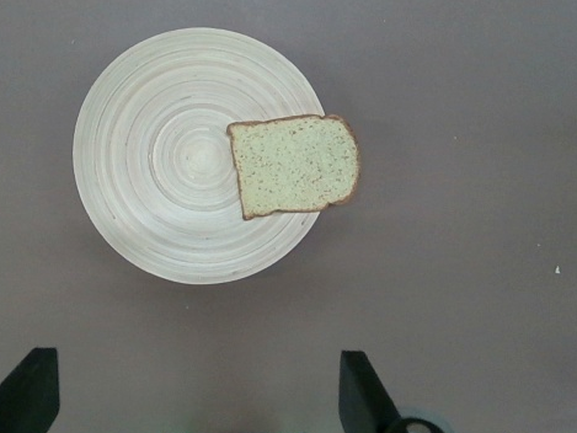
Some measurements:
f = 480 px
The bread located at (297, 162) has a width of 13.7 cm.
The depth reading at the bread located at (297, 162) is 53.7 cm.
